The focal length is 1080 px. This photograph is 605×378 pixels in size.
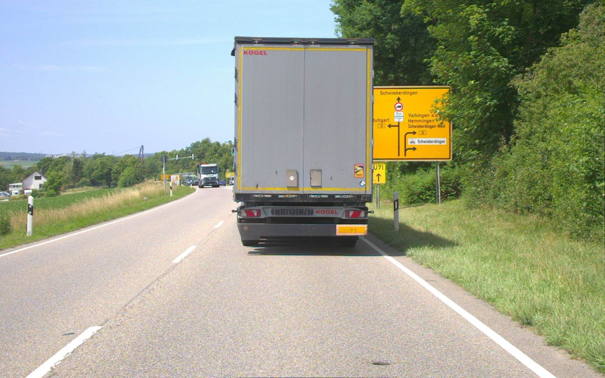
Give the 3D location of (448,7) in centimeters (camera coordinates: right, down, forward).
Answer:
(539, -641, 3925)

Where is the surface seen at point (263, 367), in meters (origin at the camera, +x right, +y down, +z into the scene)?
(-0.29, 1.44, 8.60)

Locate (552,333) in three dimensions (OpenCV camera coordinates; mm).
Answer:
(2415, 1412, 10332)

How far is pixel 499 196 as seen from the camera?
34.8 meters

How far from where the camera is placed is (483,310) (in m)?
12.4

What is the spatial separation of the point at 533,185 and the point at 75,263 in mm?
15655

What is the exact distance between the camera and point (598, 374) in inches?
330

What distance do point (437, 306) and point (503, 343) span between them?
112 inches

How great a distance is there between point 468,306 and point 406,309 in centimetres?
89

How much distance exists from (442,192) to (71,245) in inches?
944

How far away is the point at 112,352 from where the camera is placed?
30.3ft

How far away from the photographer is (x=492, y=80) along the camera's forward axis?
120 feet

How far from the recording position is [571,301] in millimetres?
12356

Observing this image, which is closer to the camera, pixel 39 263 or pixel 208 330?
pixel 208 330

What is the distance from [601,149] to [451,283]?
6.21 meters

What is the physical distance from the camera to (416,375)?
8.15 meters

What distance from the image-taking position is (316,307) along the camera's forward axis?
1241 centimetres

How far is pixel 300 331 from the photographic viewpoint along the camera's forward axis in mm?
10518

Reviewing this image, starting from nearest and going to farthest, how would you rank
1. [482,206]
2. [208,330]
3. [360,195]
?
[208,330], [360,195], [482,206]

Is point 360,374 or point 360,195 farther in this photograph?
point 360,195

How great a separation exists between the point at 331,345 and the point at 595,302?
153 inches

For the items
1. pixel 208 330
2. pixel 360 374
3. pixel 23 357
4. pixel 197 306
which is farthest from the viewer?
pixel 197 306

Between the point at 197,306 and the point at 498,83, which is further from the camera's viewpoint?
the point at 498,83
